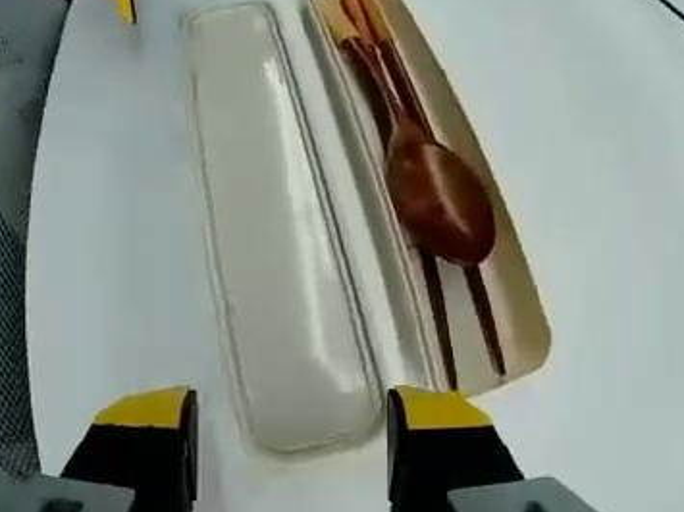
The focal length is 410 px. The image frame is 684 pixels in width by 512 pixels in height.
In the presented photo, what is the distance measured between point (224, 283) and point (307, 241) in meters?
0.039

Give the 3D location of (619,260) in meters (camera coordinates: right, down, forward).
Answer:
(0.151, 0.007, 0.184)

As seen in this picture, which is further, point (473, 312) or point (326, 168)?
point (326, 168)

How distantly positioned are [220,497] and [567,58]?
1.047 ft

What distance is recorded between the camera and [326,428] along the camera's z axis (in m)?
0.148

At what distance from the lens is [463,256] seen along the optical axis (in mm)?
147

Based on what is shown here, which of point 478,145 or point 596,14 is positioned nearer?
point 478,145

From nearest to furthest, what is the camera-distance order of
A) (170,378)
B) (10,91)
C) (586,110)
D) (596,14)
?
(170,378)
(10,91)
(586,110)
(596,14)

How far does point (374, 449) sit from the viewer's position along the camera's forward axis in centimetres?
14.7

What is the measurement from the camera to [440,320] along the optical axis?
16.0 cm

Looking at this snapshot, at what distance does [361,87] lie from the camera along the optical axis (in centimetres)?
19.4

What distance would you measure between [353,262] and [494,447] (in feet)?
0.333

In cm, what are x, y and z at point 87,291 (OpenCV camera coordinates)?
(-10.9, 1.8, 15.3)

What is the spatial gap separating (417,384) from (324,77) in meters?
0.154

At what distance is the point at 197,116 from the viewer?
184 mm

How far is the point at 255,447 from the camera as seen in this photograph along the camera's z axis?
0.468ft

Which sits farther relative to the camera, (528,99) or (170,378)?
(528,99)

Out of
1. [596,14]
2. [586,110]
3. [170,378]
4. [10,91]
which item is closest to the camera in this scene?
[170,378]

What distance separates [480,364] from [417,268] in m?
0.048

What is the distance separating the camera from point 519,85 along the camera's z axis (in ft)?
0.696

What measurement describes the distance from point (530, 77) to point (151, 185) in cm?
22.5

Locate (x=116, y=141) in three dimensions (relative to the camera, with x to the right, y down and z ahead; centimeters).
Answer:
(-11.2, -5.6, 17.5)

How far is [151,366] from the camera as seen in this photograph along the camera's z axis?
0.147m
